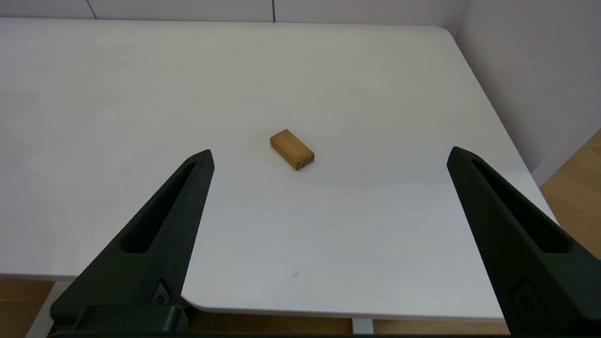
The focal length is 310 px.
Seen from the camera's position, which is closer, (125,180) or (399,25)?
(125,180)

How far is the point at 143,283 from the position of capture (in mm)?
68

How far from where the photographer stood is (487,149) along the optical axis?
0.42m

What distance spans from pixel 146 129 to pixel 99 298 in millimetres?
432

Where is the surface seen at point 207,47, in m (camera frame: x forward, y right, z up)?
(0.605, -0.185, 0.241)

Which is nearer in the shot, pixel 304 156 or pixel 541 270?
pixel 541 270

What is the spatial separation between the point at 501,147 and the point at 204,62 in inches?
20.29

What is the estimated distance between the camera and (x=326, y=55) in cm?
59.0

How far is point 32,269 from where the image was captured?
0.991 feet

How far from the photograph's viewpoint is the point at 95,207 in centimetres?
35.2

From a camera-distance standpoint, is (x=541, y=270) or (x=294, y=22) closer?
(x=541, y=270)

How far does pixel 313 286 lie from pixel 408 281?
9.3 centimetres

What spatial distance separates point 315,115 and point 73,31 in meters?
0.58

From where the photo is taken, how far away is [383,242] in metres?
0.33

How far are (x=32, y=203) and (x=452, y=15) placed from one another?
79.1 centimetres

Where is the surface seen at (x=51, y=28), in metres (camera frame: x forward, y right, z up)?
(0.660, -0.540, 0.306)

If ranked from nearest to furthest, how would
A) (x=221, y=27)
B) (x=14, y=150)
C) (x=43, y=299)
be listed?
(x=14, y=150) < (x=221, y=27) < (x=43, y=299)

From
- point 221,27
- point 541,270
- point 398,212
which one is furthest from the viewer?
point 221,27

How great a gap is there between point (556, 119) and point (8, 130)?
2.497 ft

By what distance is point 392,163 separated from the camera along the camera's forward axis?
40.3 centimetres

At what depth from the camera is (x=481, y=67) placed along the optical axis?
56.4cm

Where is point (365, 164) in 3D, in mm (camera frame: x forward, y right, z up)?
(402, 86, 6)

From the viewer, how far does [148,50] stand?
1.967ft
